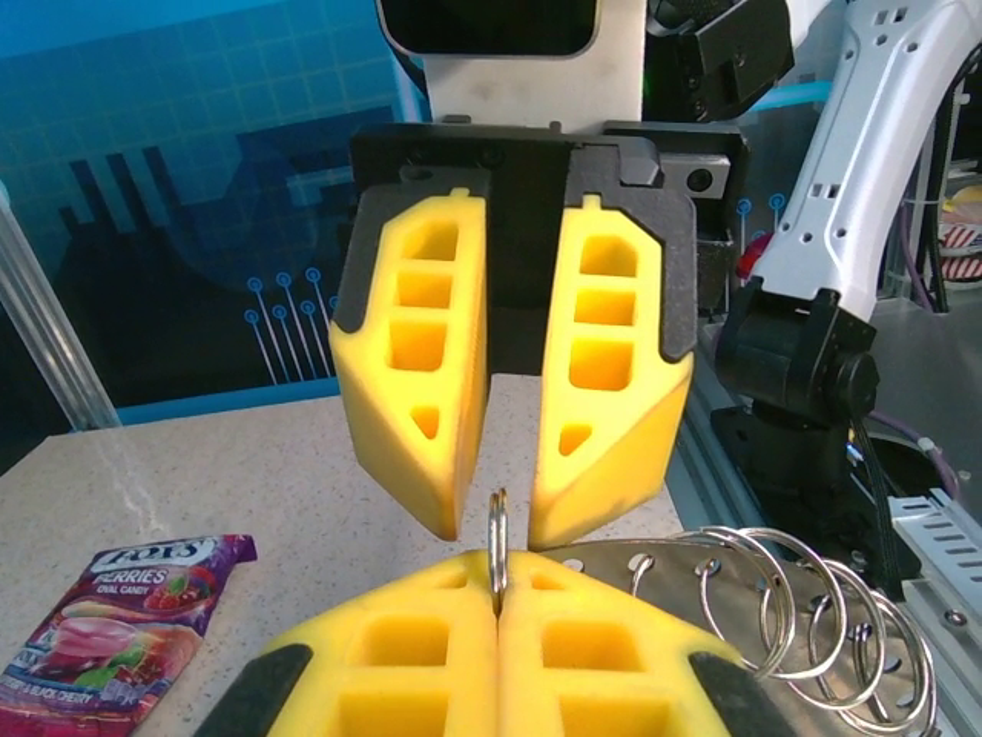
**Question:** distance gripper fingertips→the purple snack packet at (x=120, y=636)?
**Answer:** The gap is 408 millimeters.

